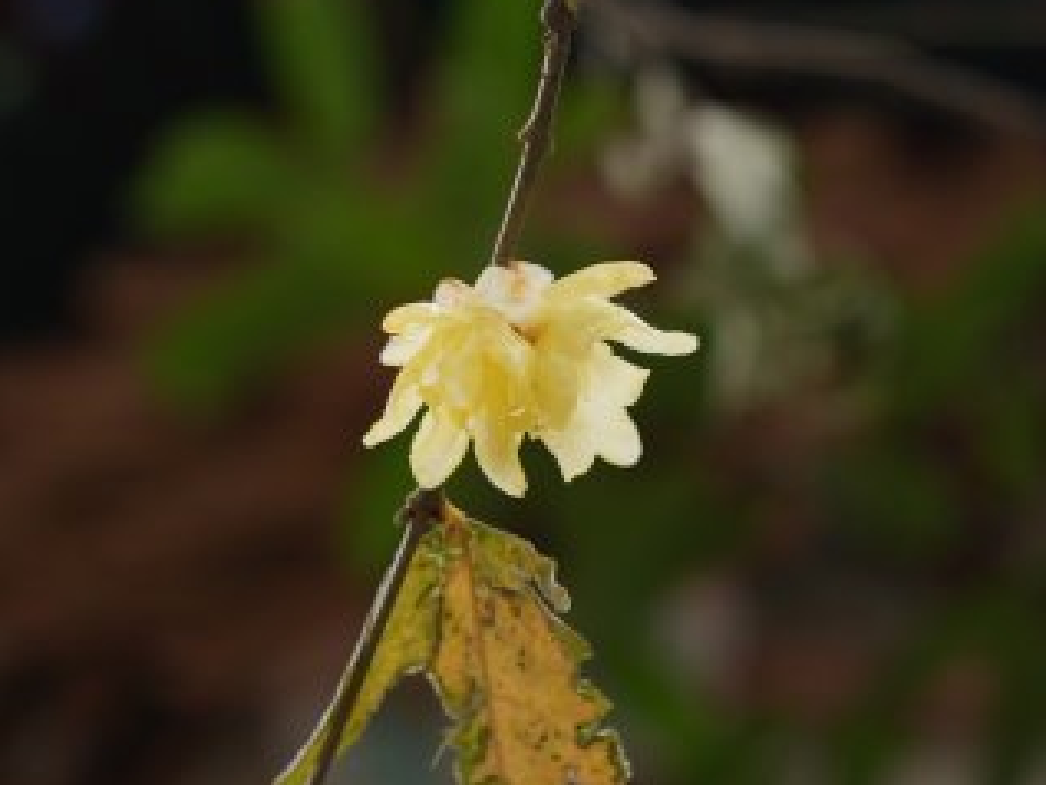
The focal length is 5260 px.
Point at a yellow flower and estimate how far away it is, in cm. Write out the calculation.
Location: (519, 371)
Edges: (361, 440), (694, 338)
Size in pixels = sqrt((694 - 361)^2 + (440 - 338)^2) = 348 px
Physical size: about 2.8 cm
Distance from the camera = focal length * physical size / size in pixels = 5260 * 2.8 / 348 = 42.3 cm
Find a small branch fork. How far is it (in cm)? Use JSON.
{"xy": [348, 690], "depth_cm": 41.3}
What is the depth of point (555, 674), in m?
0.44
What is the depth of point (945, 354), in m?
0.87
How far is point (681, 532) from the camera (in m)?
0.88
